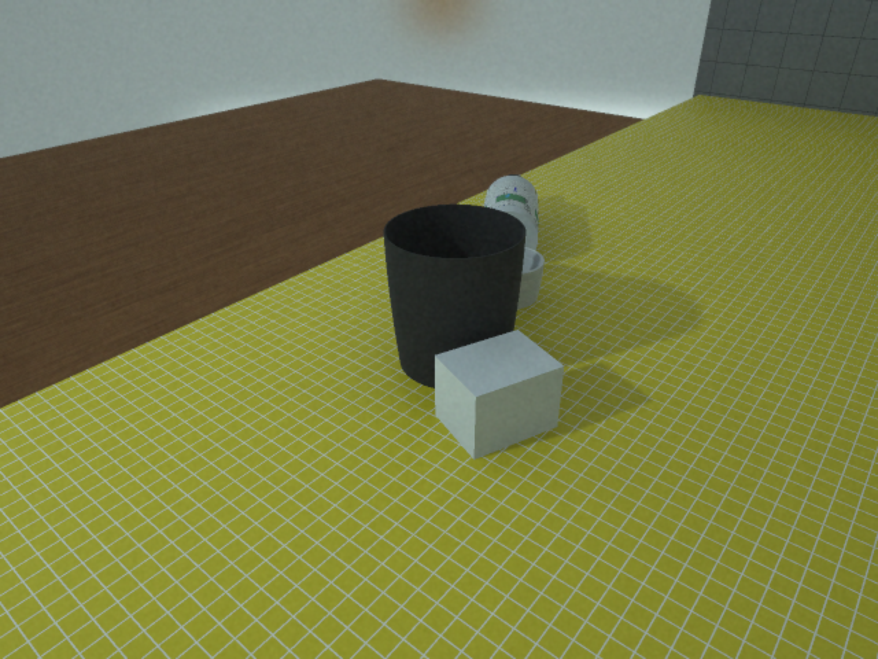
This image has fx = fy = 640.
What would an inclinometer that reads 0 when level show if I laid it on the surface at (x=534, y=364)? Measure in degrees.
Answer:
0°
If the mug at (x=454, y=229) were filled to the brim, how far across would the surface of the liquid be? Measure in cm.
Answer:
9.1cm
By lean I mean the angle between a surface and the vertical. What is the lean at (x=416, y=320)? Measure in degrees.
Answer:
4°
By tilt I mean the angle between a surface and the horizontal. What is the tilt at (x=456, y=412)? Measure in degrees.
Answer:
90°
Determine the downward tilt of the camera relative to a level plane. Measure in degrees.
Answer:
31°
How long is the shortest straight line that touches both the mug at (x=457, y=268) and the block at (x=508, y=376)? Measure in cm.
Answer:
0.7cm
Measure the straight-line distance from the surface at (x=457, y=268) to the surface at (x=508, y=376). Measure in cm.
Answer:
7.1cm
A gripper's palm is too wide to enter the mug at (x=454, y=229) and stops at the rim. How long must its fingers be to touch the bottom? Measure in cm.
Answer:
9.5cm
